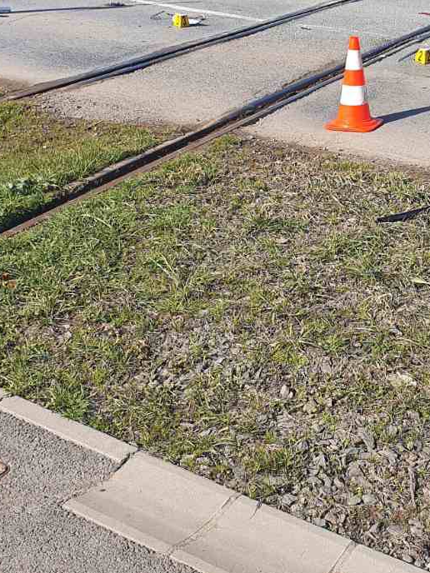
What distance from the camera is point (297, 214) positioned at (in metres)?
5.49

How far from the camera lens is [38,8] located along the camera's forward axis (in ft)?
38.1

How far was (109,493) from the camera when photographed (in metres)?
3.49

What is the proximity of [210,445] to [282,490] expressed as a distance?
35 centimetres

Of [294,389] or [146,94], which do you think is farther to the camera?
[146,94]

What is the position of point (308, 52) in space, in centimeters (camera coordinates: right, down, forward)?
(89, -223, 926)

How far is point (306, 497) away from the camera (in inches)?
134

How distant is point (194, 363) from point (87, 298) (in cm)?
76

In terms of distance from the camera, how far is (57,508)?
344 centimetres

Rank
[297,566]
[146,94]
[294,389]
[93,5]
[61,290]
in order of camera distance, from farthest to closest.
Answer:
[93,5] > [146,94] > [61,290] > [294,389] > [297,566]

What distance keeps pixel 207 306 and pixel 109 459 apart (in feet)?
3.56

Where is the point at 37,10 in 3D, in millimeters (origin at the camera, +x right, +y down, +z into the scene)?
(-2086, -3235, 11502)

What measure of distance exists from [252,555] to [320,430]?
0.65m

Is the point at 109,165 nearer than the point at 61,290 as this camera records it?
No

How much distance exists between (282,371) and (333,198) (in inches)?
74.3

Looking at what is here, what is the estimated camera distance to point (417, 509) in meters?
3.32

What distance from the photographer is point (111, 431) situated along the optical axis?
3787 millimetres

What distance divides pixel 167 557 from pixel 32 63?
22.0ft

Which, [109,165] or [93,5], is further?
[93,5]

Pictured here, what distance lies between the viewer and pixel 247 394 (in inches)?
155

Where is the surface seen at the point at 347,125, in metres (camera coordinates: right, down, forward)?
(0.94, -1.14, 6.94)

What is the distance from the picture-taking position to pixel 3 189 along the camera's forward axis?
585 cm

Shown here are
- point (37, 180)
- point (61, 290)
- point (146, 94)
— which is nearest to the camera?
point (61, 290)
